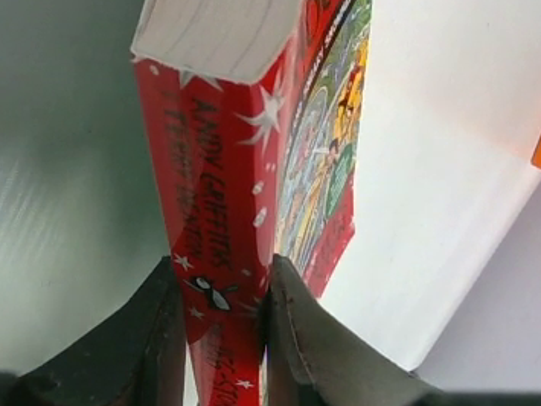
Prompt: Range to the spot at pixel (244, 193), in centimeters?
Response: 10.0 centimeters

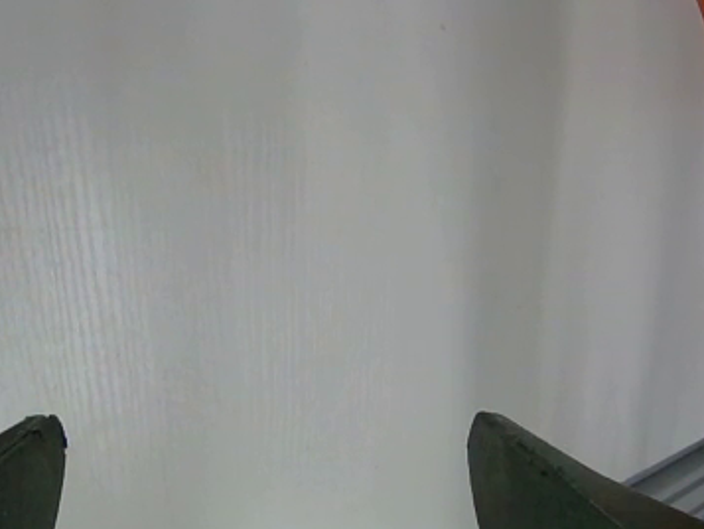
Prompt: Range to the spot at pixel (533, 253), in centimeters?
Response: 49.6 centimeters

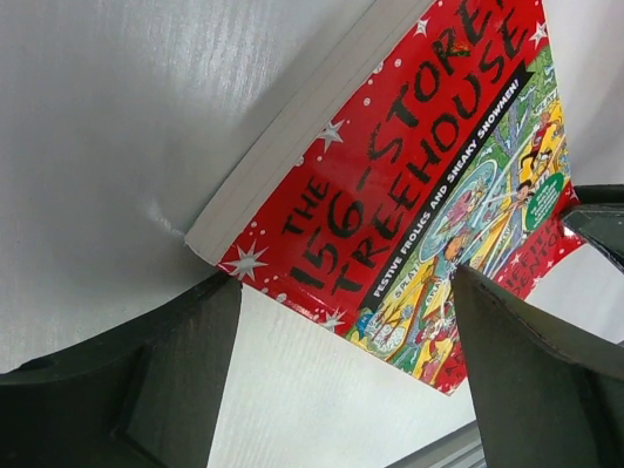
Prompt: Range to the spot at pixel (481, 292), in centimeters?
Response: 11.6 centimeters

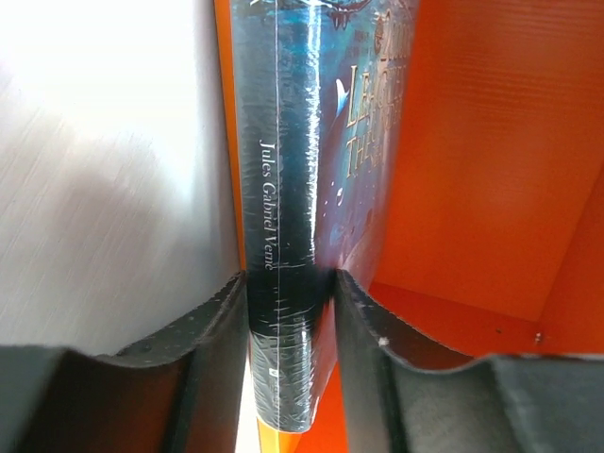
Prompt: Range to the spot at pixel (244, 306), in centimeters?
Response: 12.0 centimeters

